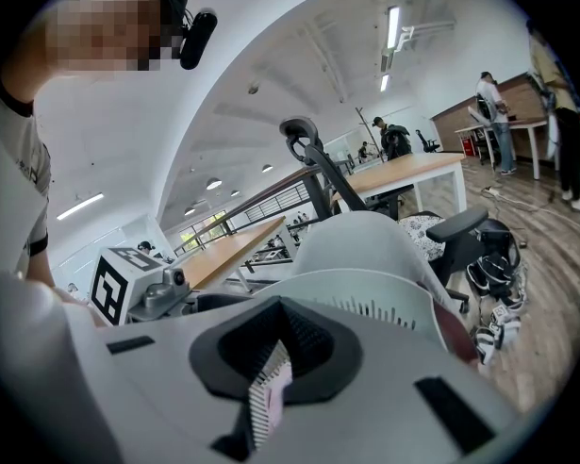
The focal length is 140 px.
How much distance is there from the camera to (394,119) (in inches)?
142.92

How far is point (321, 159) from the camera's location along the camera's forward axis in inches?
13.42

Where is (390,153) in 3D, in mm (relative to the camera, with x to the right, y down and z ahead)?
(1271, -979, 1448)

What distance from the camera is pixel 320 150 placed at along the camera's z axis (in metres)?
0.332

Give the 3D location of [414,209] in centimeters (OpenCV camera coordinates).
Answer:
(167.5, -29.2, 157.1)

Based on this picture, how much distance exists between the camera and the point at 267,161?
223.08 inches

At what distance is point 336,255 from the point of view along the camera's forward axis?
0.336 meters

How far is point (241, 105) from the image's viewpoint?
9.046 ft

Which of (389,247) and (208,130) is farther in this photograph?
(208,130)

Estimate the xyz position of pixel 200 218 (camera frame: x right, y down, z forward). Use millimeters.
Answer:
(-3793, -577, 5422)

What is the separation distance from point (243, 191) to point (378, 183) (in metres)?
6.093

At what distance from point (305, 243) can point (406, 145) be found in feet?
6.435

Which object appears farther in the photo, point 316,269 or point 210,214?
point 210,214

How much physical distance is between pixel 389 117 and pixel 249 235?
6.285m

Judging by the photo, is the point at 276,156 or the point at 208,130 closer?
the point at 208,130

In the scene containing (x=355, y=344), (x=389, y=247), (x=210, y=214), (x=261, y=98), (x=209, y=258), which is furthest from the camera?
(x=210, y=214)

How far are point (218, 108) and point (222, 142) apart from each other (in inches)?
58.31

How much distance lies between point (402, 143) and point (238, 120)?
4028 millimetres

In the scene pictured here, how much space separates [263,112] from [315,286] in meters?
4.918

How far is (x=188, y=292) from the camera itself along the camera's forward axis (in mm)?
167

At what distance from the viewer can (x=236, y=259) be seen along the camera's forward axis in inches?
24.89

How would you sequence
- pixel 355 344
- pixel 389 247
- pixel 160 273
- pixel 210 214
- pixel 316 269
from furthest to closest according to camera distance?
pixel 210 214, pixel 316 269, pixel 389 247, pixel 160 273, pixel 355 344

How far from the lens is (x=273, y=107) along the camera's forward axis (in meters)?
3.404
